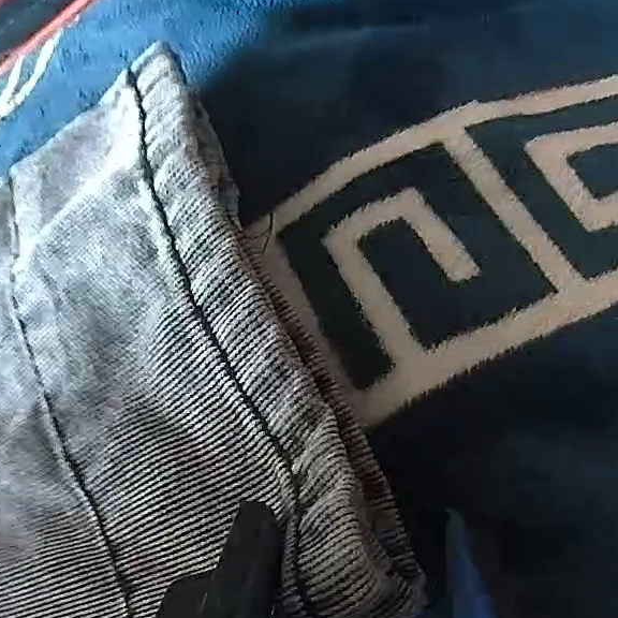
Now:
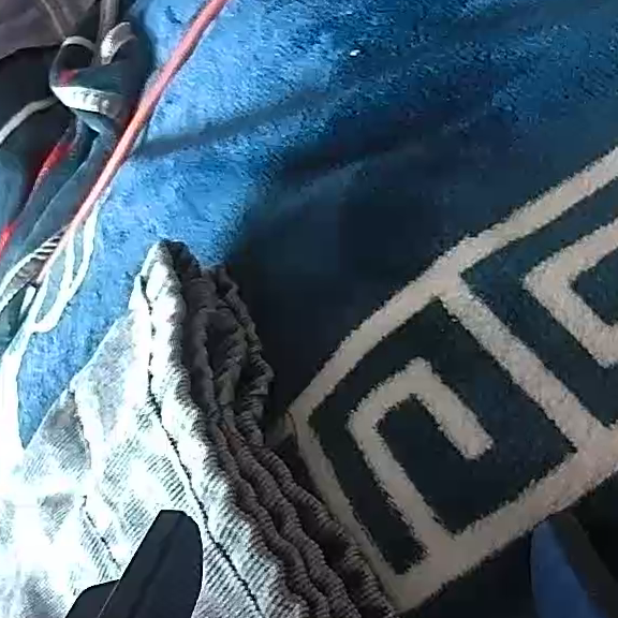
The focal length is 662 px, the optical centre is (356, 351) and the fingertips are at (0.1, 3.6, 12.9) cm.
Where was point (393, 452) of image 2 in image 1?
[373, 266]
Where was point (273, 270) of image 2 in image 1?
[259, 101]
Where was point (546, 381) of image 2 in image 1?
[534, 231]
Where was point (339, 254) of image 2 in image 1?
[345, 90]
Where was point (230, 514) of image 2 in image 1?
[236, 272]
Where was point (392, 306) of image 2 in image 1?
[392, 141]
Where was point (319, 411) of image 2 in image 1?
[292, 227]
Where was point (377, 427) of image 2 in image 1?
[358, 243]
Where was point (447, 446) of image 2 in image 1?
[433, 267]
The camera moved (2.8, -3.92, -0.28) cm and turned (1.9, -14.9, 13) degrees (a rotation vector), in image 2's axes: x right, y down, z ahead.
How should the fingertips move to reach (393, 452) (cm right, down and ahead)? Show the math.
Match in image 1: (373, 266)
Lens distortion: small
Corrected for the turn = (373, 266) rotated by (-1.9, 14.9, -13) degrees = (530, 264)
Parallax in y = 264 - 452 = -188 px
Pixels from centre = 264 - 351 = -87 px
Depth = (focal length * move down - pixels from centre * move ahead) / parallax = (662 * (-3.92) - (-87) * (-0.28)) / (-188) = (-2595.04 - 24.36) / (-188) = -2619.4 / (-188) = 13.9 cm
Right of the camera = (x - centre x) * depth / focal length = (393 - 356) * 13.9 / 662 = 0.8 cm
Down from the camera = (y - centre y) * depth / focal length = (452 - 351) * 13.9 / 662 = 2.1 cm
From the fingertips = (right, down, depth) - fingertips = (0.8, 2.1, 13.9) - (0.1, 3.6, 12.9) = (0.7, -1.5, 1.0) cm
Between the fingers? maybe
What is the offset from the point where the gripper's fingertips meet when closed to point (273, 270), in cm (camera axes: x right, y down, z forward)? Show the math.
Match in image 1: (259, 101)
Lens distortion: too large to triangulate
Depth ~ 18.1 cm
Right of the camera = (x - centre x) * depth / focal length = (273 - 356) * 18.1 / 662 = -2.3 cm
Down from the camera = (y - centre y) * depth / focal length = (270 - 351) * 18.1 / 662 = -2.2 cm
From the fingertips = (right, down, depth) - fingertips = (-2.3, -2.2, 18.1) - (0.1, 3.6, 12.9) = (-2.4, -5.8, 5.2) cm
Between the fingers? no
